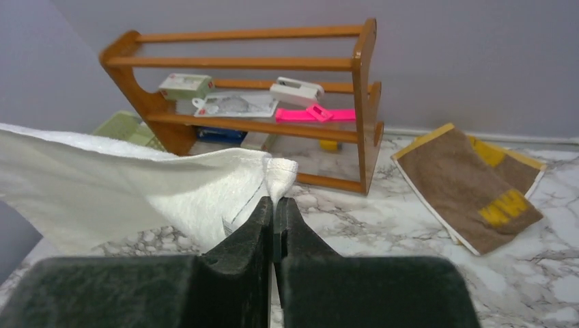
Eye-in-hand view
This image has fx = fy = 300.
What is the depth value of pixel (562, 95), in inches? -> 20.3
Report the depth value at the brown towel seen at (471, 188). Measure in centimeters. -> 51.2
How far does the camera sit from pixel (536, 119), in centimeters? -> 56.5
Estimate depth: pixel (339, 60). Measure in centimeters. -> 38.4
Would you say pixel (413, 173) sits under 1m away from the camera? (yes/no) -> yes
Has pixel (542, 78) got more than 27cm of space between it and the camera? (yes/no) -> yes
